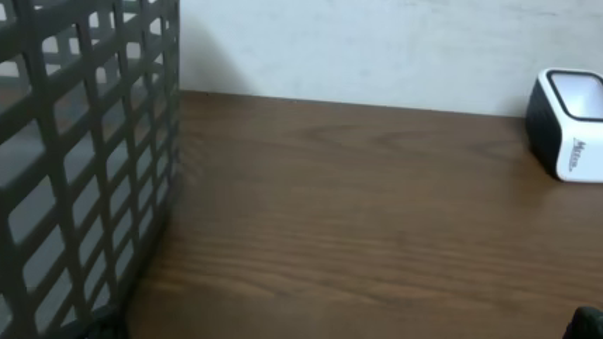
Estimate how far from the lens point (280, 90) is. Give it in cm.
61.9
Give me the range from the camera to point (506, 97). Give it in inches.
23.3
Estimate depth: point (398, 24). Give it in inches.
22.0
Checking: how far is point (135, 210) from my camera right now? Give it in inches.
11.1
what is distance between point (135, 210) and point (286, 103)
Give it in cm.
35.0
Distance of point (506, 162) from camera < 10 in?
no
